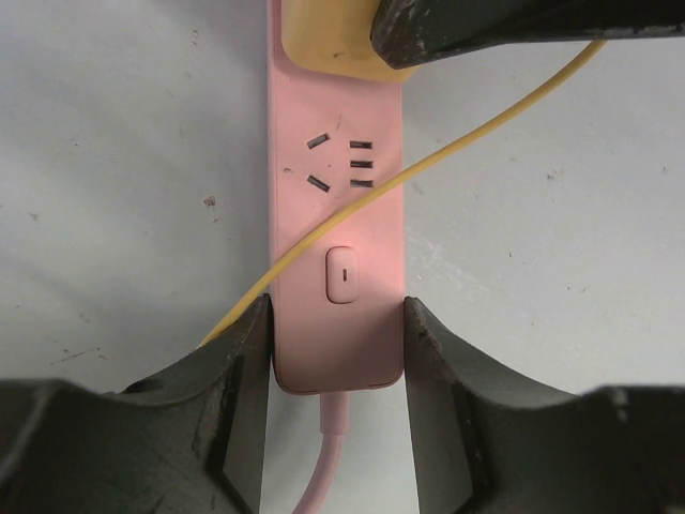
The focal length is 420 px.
how far away is the pink power strip located at (338, 348) from the camera in this shot
No need to be exact. Spell it out. five inches
